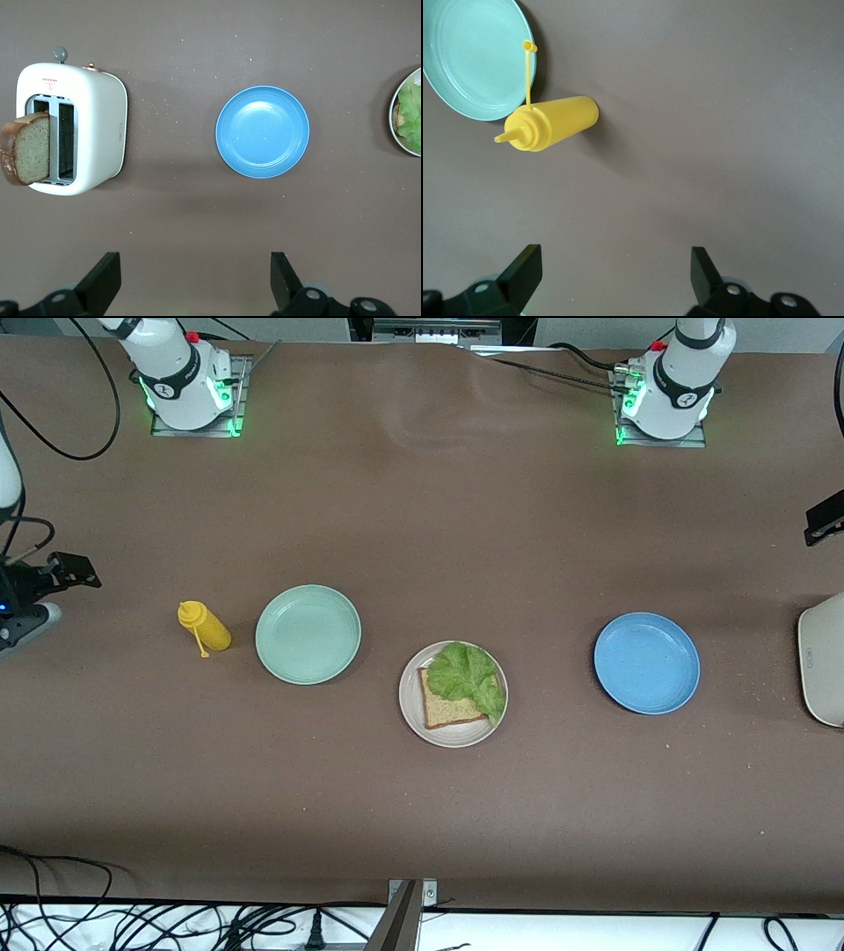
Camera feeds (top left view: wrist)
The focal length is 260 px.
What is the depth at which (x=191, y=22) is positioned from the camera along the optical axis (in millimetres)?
526

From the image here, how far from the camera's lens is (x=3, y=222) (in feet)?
2.084

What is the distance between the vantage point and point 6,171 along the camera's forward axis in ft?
1.175

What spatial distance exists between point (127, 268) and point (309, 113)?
582mm

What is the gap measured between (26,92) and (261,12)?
45.8cm

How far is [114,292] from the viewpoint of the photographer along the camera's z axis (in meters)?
0.139

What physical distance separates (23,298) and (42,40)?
0.661 m

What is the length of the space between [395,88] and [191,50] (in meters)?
0.443

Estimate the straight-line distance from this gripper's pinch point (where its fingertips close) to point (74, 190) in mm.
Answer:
358

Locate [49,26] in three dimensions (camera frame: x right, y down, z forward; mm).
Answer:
(-348, -285, 537)

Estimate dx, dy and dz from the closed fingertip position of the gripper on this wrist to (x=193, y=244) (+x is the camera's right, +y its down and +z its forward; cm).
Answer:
(-3.7, 14.4, 46.5)

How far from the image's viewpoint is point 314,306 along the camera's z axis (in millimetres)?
96

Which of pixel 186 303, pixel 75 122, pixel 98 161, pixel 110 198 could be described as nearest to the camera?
pixel 75 122

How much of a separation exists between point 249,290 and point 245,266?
0.219 ft

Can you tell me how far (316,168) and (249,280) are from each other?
12.93 inches

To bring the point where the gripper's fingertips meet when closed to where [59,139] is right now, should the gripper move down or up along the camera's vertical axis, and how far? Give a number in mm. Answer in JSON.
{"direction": "up", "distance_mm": 99}

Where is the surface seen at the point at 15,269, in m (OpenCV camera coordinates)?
(-0.516, 0.285, 0.663)

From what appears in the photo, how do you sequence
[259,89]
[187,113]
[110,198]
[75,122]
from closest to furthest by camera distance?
[75,122] → [259,89] → [187,113] → [110,198]

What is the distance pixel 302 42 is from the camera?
0.526m

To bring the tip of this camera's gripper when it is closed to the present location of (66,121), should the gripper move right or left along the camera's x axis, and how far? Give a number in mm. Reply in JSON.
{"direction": "left", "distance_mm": 239}

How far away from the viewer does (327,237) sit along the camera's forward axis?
0.612 meters

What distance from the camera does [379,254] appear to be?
2.022 ft

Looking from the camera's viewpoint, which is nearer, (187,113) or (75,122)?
(75,122)

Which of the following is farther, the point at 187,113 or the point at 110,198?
the point at 110,198

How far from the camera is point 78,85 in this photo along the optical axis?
1.322 feet

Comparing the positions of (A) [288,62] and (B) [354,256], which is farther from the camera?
(B) [354,256]

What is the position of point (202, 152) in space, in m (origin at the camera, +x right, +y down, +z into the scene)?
(-0.024, -0.019, 0.581)
